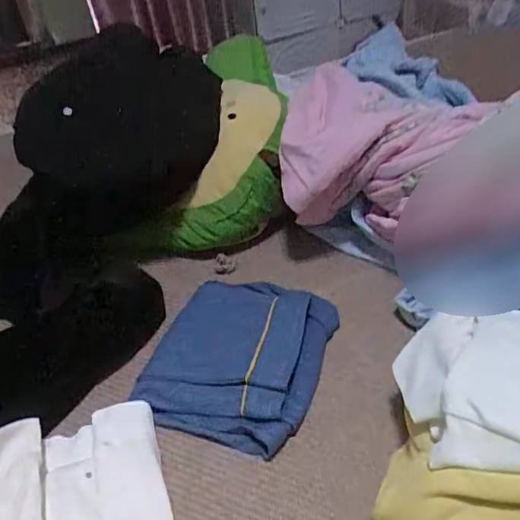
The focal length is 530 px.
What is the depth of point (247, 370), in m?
0.72
